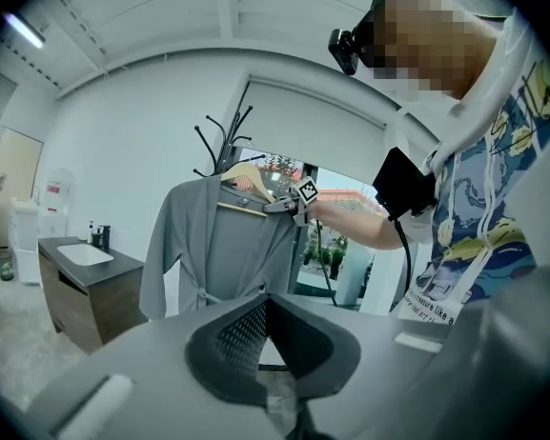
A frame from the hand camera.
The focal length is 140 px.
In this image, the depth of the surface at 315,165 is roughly 1.14 metres.
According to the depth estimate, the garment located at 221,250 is 0.46 metres from the camera.
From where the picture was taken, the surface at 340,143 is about 1.18 metres away.
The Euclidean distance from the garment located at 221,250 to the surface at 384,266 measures 1.36 metres.
